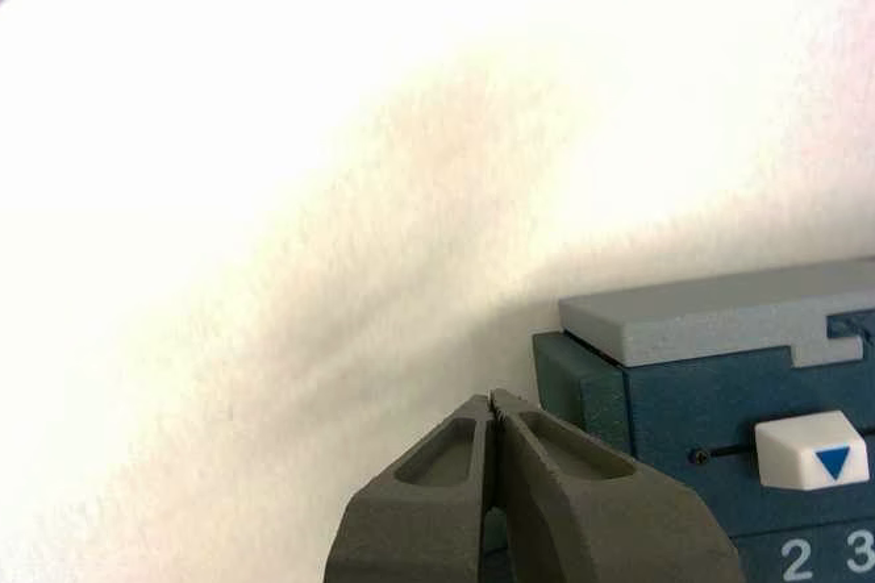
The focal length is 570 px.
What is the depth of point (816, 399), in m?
0.123
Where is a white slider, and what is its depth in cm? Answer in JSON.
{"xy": [812, 450], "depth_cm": 11.1}
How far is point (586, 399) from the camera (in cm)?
12.4
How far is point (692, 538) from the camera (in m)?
0.072
